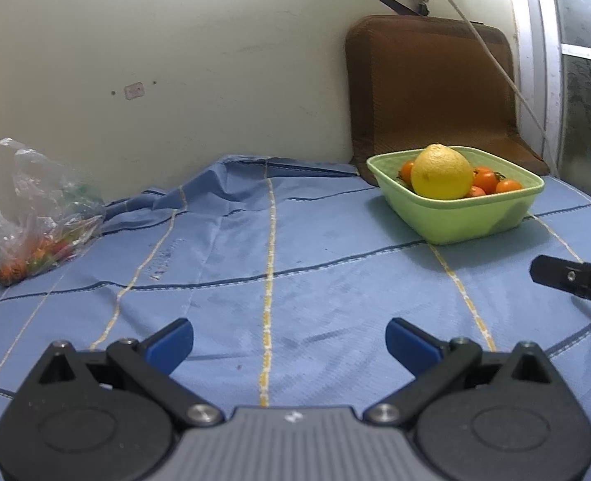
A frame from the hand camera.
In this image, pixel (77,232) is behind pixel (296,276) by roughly 13.4 centimetres.
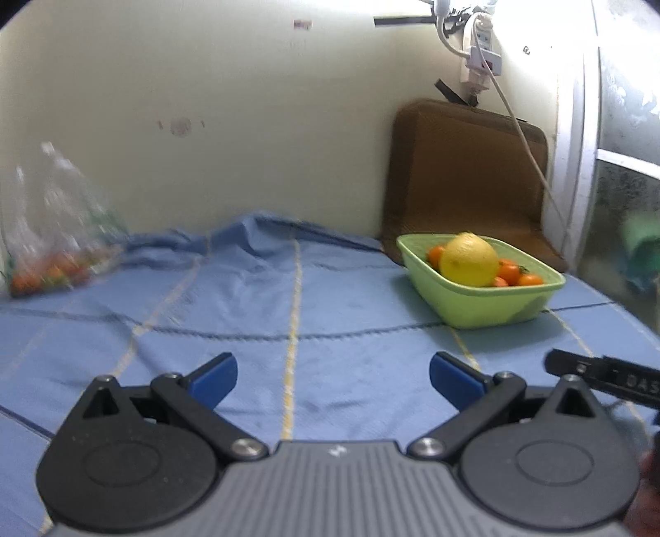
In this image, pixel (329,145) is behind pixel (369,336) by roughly 18.9 centimetres.
